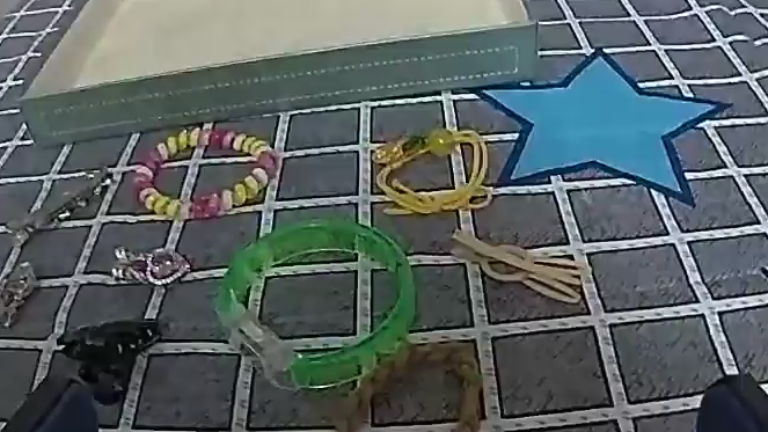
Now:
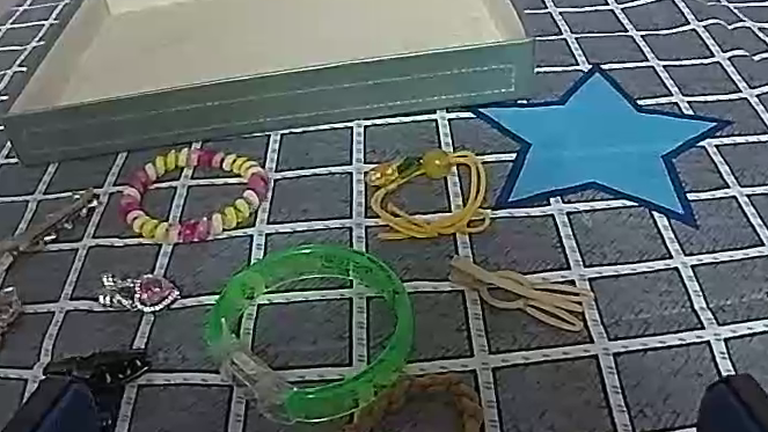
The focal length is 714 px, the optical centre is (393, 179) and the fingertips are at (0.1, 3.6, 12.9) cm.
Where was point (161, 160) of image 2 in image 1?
[173, 140]
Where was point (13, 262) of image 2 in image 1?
[28, 238]
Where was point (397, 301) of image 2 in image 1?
[401, 274]
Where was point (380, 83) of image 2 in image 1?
[387, 65]
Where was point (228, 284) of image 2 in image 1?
[237, 258]
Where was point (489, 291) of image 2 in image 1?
[490, 264]
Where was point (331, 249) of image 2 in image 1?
[338, 224]
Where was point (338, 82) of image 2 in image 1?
[346, 64]
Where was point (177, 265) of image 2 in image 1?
[188, 240]
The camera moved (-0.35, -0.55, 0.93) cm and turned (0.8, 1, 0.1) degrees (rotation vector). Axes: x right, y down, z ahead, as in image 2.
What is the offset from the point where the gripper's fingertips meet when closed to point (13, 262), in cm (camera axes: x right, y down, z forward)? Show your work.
Same point in image 1: (28, 238)
Lens distortion: too large to triangulate
Depth by eye ≈ 30.4 cm
Right of the camera ≈ -18.1 cm
Down from the camera ≈ 3.9 cm
From the fingertips = (right, down, depth) − fingertips = (-18.1, 3.9, 30.4) − (0.1, 3.6, 12.9) = (-18.2, 0.3, 17.5) cm
Would the fingertips close on that exact spot? no
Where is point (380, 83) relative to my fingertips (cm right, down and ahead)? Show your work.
Same point in image 1: (387, 65)
Lens distortion: small
Without the rotation = (387, 65) rotated by (-0.8, -1, -0.1) degrees = (374, 75)
Disparity in y = 75 − 83 = -8 px, too small to triangulate
Depth by eye ≈ 35.7 cm
Right of the camera = (x − centre x) × depth / focal length = (380 − 393) × 35.7 / 714 = -0.7 cm
Down from the camera = (y − centre y) × depth / focal length = (83 − 179) × 35.7 / 714 = -4.8 cm
From the fingertips = (right, down, depth) − fingertips = (-0.7, -4.8, 35.7) − (0.1, 3.6, 12.9) = (-0.8, -8.4, 22.8) cm
Would the fingertips close on that exact spot? no
